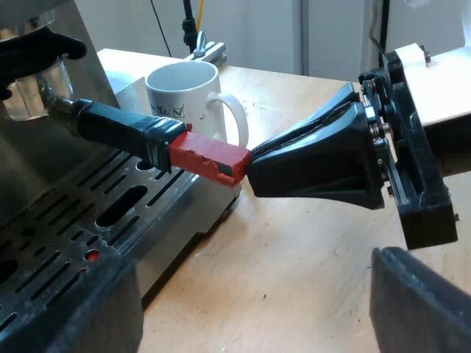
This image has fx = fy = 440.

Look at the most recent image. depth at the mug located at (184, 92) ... 46 cm
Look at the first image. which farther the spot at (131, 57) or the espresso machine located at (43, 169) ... the spot at (131, 57)
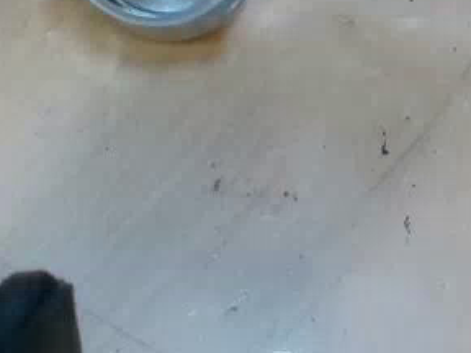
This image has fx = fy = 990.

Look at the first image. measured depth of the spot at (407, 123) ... 20 cm
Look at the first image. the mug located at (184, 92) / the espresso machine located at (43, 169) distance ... 15 cm
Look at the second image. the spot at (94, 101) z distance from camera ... 33 cm
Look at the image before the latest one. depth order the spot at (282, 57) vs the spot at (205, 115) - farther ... the spot at (282, 57)
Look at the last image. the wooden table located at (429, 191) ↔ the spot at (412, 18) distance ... 7 cm
